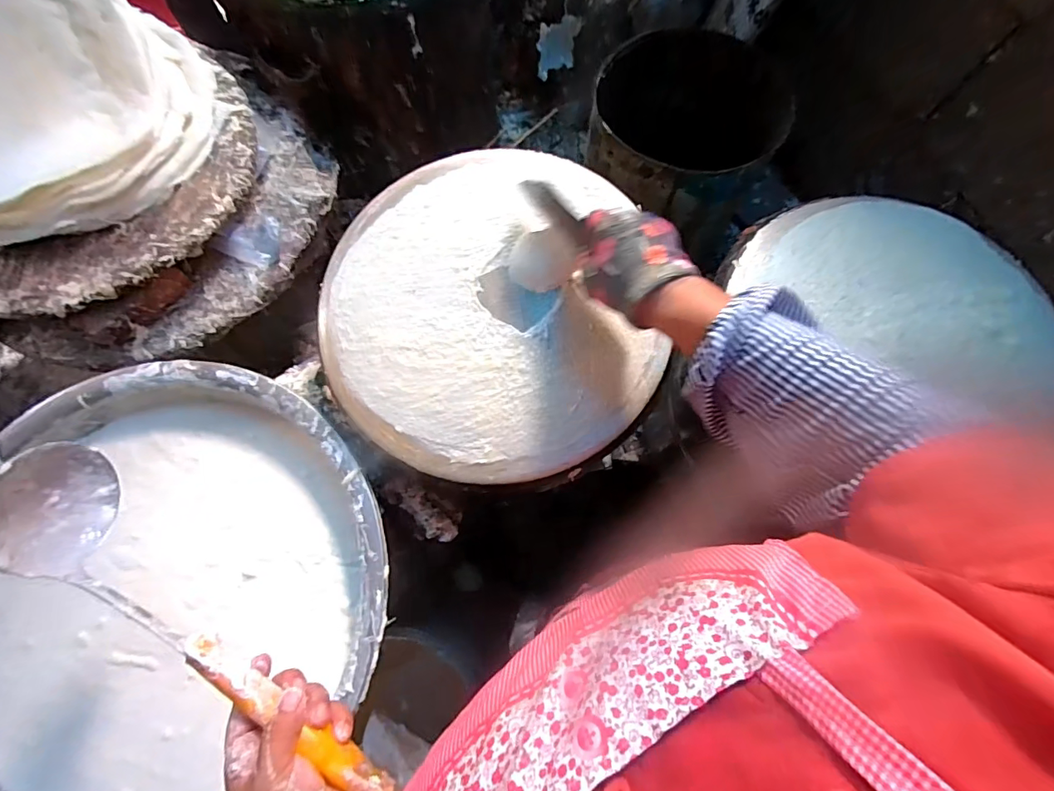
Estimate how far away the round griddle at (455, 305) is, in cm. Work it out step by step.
Endpoints: (319, 343), (670, 346)
Real size ≈ 37.6 cm
Apparent size = sqrt((670 - 319)^2 + (346 - 343)^2) = 351 px
Focal length ≈ 480 px
Depth = focal length * real size / apparent size = 480 * 37.6 / 351 = 51.4 cm
